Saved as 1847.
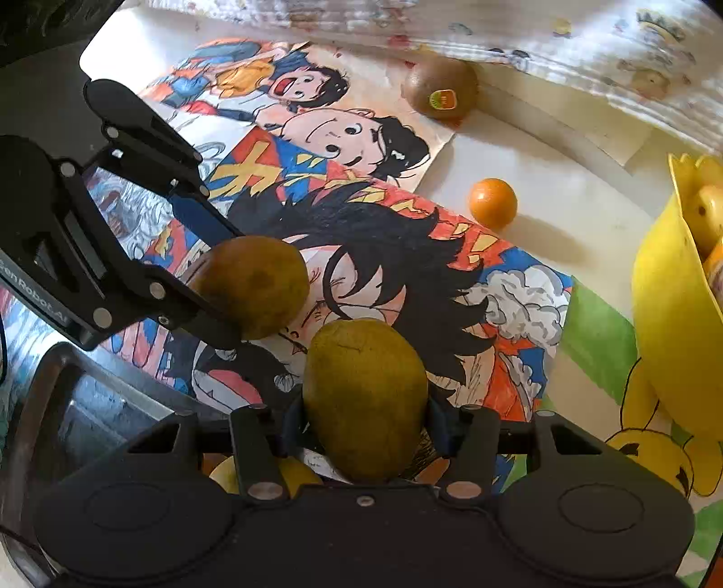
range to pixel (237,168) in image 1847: 22.2 cm
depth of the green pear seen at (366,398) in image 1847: 11.2 cm
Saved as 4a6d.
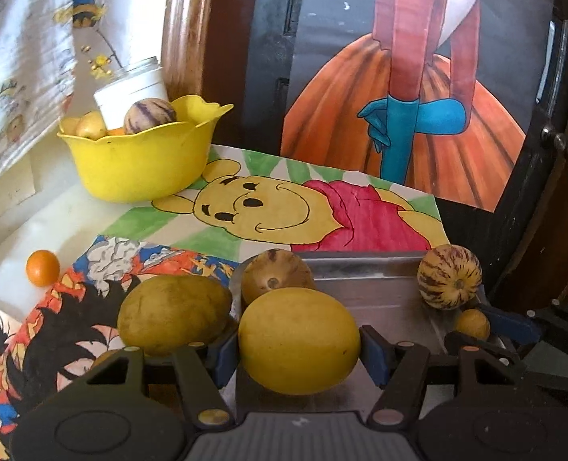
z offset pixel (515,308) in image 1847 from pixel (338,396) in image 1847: 7.7 cm
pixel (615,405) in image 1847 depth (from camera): 16.7 cm
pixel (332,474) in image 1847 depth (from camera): 14.1 cm
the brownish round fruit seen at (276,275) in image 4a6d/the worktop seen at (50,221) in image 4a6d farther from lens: the worktop
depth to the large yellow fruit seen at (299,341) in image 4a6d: 11.3 cm
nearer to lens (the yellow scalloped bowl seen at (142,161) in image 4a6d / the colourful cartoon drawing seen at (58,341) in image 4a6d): the colourful cartoon drawing
